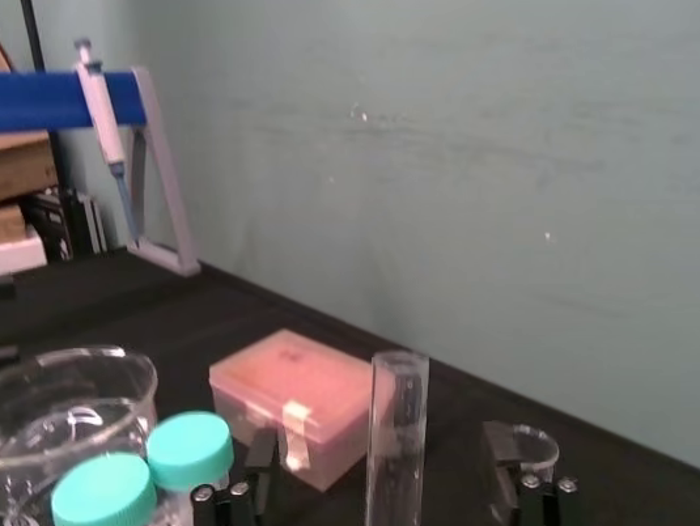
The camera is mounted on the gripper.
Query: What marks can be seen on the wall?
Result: Small white specks and faint scuffs
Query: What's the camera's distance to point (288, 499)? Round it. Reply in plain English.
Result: 0.34 m from the camera.
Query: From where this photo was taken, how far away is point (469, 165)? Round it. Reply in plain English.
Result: I'd estimate 0.74 m.
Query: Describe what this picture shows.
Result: A dark work surface against a grey-green wall holds lab items including a pipette on a stand, a pink box, clear containers and two teal lids, with black gripper parts at the bottom edge.
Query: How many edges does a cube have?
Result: A cube has 12 edges.
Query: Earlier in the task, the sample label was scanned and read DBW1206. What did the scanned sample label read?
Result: DBW1206
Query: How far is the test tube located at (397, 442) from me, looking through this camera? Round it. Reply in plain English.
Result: Depth: 0.16 m.
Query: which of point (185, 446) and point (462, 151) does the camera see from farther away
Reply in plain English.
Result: Point (462, 151) is more distant.
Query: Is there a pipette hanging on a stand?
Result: Yes, a pipette is hanging on a stand at the left.
